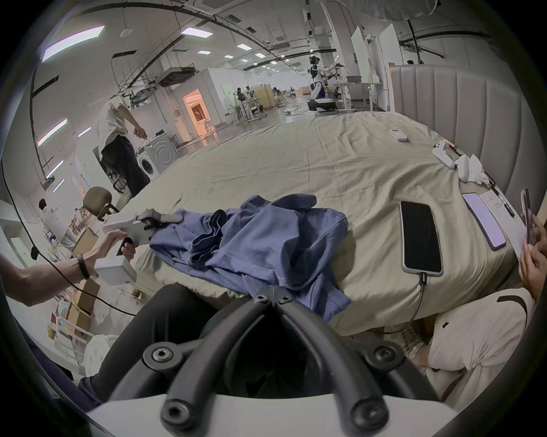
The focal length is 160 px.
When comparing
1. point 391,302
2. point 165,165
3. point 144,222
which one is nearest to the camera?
point 391,302

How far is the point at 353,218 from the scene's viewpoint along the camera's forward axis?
269mm

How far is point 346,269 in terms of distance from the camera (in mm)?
209

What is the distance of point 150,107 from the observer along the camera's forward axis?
4.754 m

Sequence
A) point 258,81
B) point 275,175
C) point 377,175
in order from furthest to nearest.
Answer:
point 258,81
point 275,175
point 377,175

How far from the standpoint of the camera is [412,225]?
211 mm

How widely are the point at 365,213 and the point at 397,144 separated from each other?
1.314 feet

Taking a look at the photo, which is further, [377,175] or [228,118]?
[228,118]

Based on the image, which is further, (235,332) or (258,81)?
(258,81)

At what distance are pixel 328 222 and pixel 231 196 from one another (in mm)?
297

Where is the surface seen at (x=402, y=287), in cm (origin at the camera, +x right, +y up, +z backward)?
(17.4, -9.3, -16.0)

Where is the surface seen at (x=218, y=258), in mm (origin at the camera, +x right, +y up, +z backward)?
(-86, -62, -239)

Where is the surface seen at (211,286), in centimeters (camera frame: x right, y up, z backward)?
(-10.5, -11.5, -24.5)

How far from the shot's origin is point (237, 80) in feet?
16.436

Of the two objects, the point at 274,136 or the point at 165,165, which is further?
the point at 165,165

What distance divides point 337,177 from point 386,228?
0.606 ft

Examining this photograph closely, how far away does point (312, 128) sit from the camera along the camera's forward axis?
0.739 metres

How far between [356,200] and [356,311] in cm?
21.1

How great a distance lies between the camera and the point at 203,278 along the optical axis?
254mm

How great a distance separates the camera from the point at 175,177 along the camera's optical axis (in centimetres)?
83.2

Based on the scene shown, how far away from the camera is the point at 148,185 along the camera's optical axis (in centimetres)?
101.7

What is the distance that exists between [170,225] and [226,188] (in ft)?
0.693

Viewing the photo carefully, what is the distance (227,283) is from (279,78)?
7349 mm
